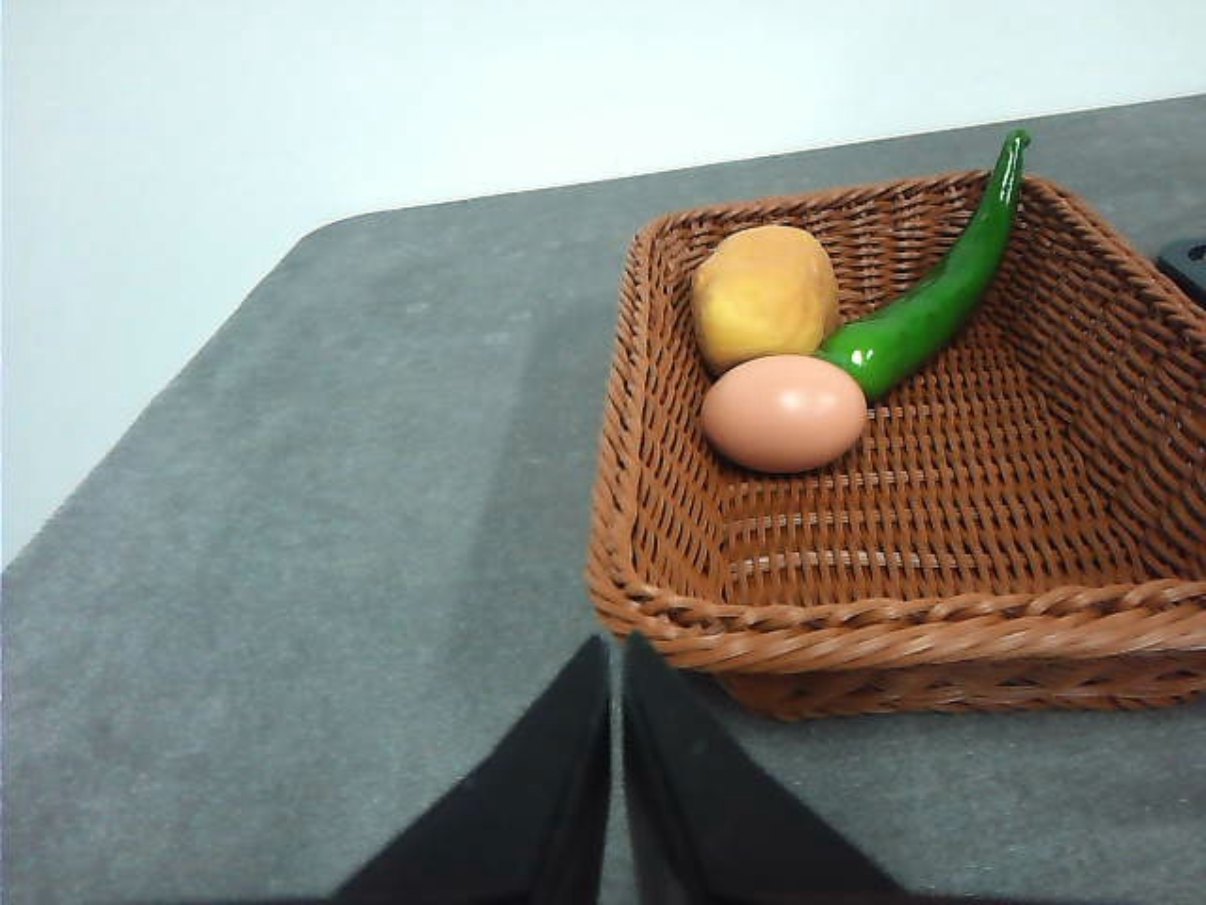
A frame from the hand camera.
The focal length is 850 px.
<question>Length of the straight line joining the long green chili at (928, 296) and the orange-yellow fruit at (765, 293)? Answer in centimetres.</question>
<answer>7.4 centimetres.</answer>
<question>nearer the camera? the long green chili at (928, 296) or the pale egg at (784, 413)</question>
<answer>The pale egg.</answer>
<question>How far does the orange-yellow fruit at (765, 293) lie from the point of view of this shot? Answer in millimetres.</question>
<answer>342 millimetres.</answer>
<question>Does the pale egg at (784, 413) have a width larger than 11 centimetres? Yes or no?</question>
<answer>No.</answer>
